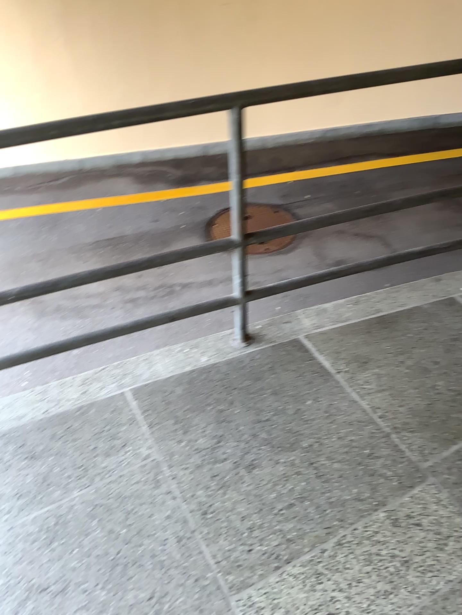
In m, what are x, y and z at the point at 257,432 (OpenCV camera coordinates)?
(0.09, 0.43, 1.67)

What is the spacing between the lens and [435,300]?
208 cm

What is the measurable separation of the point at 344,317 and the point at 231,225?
0.71 metres

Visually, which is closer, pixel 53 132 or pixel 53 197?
pixel 53 132

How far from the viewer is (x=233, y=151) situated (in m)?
1.45

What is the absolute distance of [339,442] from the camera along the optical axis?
1.63 metres

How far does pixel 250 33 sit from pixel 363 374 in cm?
406

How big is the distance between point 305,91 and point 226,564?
1.32 meters

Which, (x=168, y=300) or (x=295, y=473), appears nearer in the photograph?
(x=295, y=473)

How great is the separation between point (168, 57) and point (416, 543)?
4.47 m

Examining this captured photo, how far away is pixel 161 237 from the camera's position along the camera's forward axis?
4.21 metres

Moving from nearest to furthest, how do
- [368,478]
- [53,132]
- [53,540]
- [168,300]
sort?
[53,132]
[53,540]
[368,478]
[168,300]

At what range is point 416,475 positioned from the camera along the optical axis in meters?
1.53

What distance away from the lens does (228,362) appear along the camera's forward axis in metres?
1.91

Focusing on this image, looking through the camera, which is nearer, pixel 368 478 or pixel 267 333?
pixel 368 478

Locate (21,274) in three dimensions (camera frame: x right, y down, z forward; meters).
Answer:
(-1.57, -0.20, 3.84)

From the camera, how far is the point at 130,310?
3.42 meters

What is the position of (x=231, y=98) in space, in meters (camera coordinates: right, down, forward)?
(0.00, -0.53, 1.34)

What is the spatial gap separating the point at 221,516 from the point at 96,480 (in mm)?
403

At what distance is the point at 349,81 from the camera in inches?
60.7

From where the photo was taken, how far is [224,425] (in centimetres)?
170

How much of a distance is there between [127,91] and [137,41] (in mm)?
473

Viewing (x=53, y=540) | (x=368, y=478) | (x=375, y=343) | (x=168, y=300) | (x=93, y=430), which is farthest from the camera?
(x=168, y=300)
